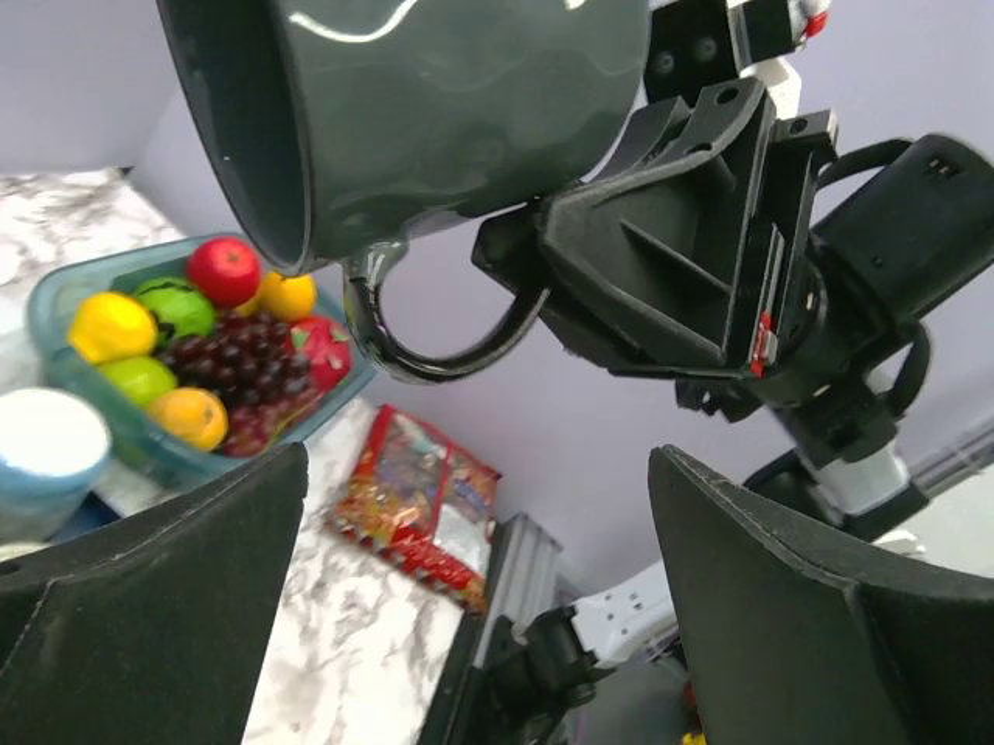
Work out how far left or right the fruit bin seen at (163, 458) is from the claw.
left by 10.4 inches
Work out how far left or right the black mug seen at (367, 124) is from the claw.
left by 0.7 inches
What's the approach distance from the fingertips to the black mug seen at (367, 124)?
around 0.9 inches
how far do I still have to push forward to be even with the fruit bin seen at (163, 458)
around 7.2 inches
